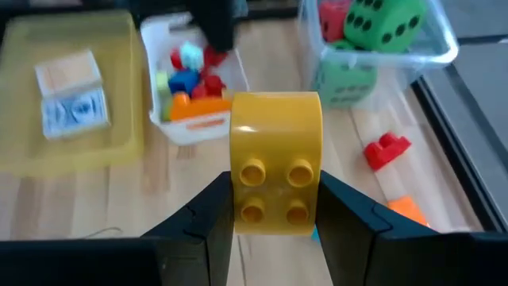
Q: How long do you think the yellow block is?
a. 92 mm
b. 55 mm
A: b
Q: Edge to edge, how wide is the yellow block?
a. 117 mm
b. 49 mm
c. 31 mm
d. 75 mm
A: c
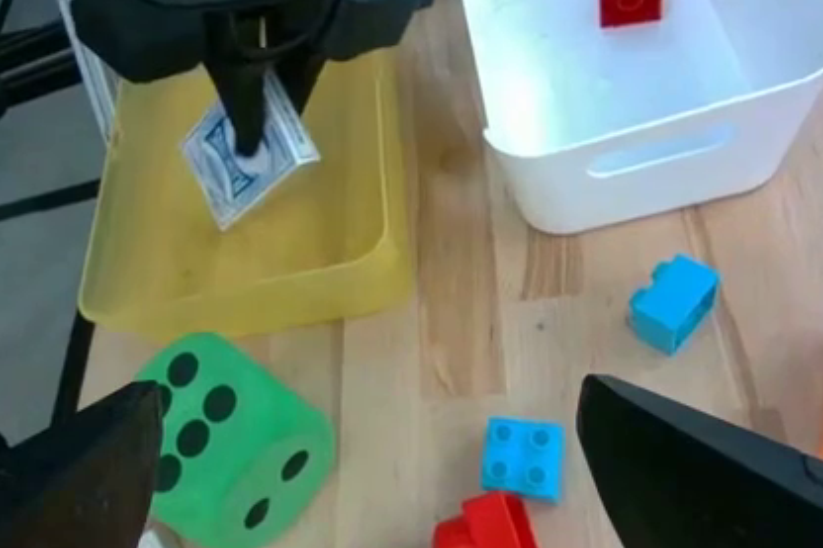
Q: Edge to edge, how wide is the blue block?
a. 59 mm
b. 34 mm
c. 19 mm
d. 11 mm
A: b
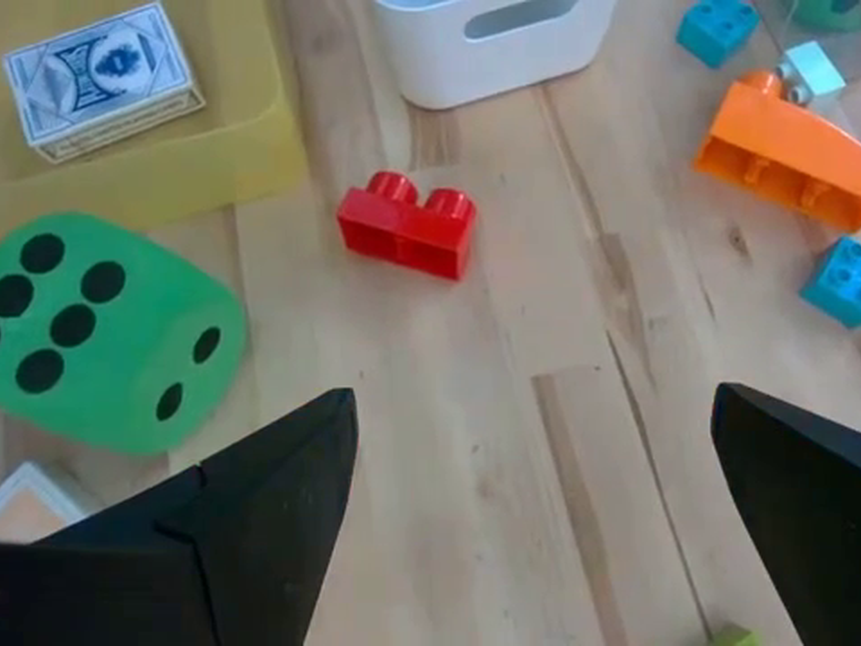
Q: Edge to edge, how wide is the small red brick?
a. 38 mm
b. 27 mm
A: a
